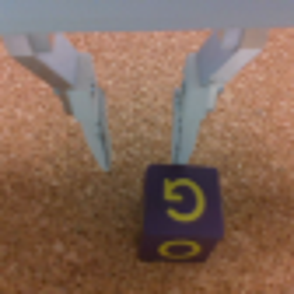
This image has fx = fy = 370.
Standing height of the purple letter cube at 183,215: 3.8 cm.
